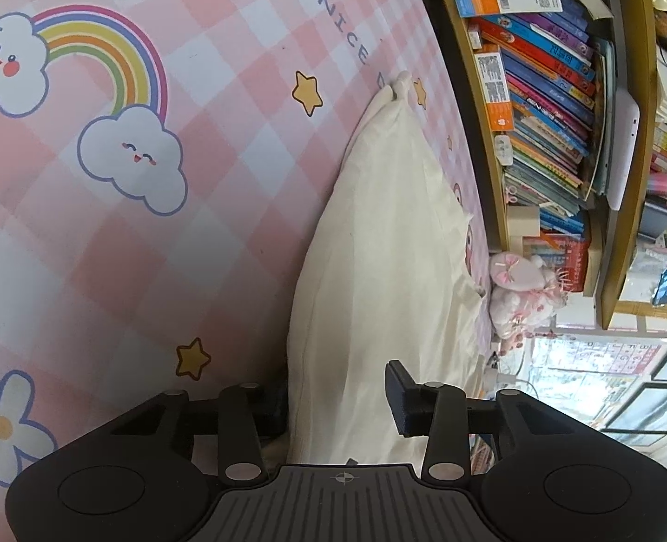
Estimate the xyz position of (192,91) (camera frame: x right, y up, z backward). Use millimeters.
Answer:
(-51, 65, -107)

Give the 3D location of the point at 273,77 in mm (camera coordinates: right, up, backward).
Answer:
(-28, 89, -142)

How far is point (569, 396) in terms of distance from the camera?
1.788m

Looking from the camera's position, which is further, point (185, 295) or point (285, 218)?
point (285, 218)

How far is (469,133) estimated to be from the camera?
0.540 meters

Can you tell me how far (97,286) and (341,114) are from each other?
0.528ft

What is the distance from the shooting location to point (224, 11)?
112 millimetres

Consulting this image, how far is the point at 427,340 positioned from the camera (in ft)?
0.984

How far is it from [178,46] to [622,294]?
0.894 meters

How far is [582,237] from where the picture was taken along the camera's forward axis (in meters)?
0.670

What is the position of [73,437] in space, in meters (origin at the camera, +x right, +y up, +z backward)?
(-0.078, -0.048, -0.073)

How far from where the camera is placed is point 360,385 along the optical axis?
0.185 metres

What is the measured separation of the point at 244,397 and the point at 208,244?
56mm

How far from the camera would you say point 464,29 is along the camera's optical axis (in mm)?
367

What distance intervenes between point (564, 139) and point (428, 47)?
0.333 m

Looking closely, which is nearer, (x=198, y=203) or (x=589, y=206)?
(x=198, y=203)

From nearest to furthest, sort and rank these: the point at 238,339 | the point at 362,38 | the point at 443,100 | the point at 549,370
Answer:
1. the point at 238,339
2. the point at 362,38
3. the point at 443,100
4. the point at 549,370

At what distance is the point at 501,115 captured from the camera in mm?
466

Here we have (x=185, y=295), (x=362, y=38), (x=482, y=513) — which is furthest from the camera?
(x=362, y=38)

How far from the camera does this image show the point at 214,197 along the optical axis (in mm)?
121

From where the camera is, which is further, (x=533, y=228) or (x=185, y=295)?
(x=533, y=228)

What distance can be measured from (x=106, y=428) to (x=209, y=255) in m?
0.070

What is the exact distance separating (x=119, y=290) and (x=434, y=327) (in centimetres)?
28.1
